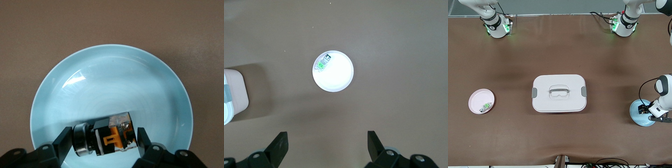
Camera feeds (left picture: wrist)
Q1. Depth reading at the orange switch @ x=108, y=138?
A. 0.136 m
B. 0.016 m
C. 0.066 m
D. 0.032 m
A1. A. 0.136 m

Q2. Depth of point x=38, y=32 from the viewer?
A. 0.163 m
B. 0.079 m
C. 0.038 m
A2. A. 0.163 m

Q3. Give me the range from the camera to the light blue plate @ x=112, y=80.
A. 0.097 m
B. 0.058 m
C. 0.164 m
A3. C. 0.164 m

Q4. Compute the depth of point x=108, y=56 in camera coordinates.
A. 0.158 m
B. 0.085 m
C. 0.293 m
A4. A. 0.158 m

